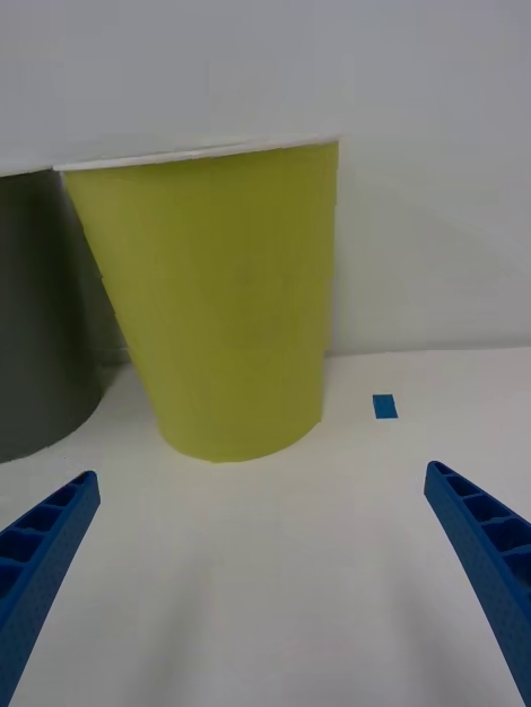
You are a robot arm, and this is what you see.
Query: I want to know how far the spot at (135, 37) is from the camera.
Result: The spot at (135, 37) appears at a camera distance of 0.374 metres.
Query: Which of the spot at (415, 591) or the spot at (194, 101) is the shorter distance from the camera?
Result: Measured from the camera, the closer of the spot at (415, 591) and the spot at (194, 101) is the spot at (415, 591).
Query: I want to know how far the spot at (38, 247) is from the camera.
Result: Along the camera's viewing axis, the spot at (38, 247) is 0.345 metres out.
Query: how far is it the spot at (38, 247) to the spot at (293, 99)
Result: The spot at (38, 247) and the spot at (293, 99) are 0.251 metres apart.
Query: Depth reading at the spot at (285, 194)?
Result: The spot at (285, 194) is at a depth of 0.263 metres.
